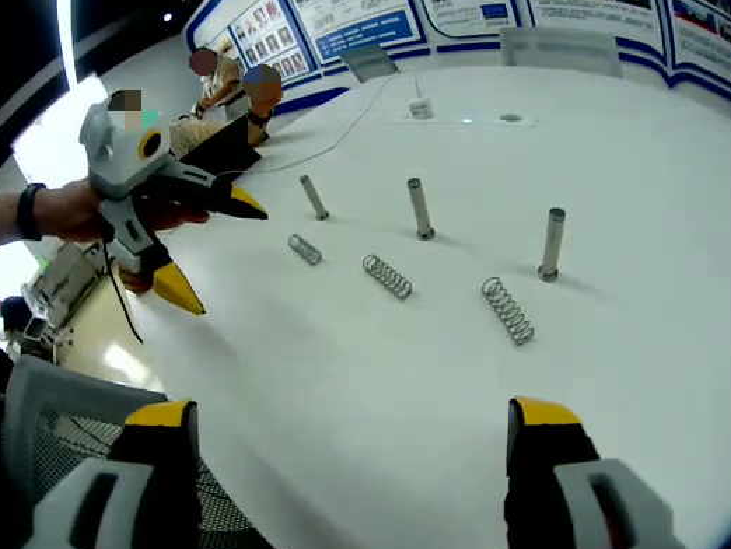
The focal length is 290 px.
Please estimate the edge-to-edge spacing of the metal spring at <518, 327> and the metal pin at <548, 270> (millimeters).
30
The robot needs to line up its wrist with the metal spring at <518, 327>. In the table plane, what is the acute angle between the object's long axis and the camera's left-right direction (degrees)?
82
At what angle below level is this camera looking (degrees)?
43
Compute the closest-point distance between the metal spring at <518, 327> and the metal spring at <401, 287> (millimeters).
54
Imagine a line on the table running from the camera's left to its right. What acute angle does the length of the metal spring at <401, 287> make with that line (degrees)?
58
